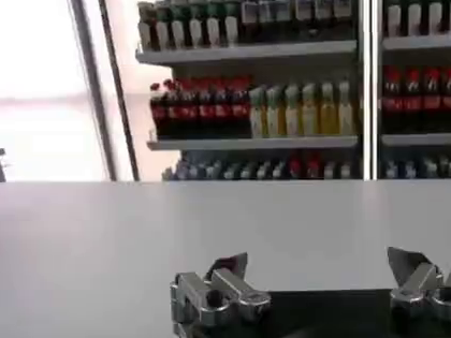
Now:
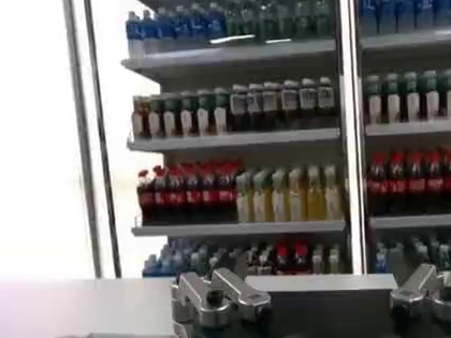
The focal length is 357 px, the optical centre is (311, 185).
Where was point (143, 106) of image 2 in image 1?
[149, 14]
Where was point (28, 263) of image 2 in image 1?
[47, 177]
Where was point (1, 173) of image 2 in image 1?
[8, 87]
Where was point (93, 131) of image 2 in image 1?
[99, 41]
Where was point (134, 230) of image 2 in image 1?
[150, 144]
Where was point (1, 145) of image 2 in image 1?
[3, 57]
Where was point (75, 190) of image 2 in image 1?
[85, 106]
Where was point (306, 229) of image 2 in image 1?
[319, 144]
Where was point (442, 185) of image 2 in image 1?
out of view
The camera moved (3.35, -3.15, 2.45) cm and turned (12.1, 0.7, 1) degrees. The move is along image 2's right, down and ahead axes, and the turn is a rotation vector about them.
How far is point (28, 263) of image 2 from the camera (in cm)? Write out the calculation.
In image 1: (47, 177)
Lens distortion: small
Without the rotation = (47, 177) rotated by (-12.1, -0.7, -1) degrees = (36, 258)
Disparity in x = 36 − 28 = 8 px, too small to triangulate
Depth by eye ≈ 226.5 cm
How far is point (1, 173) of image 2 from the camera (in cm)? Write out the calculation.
In image 1: (8, 87)
Lens distortion: small
Without the rotation = (8, 87) rotated by (-12.1, -0.7, -1) degrees = (10, 169)
Disparity in x = 10 − 1 = 9 px, too small to triangulate
Depth by eye ≈ 220.2 cm
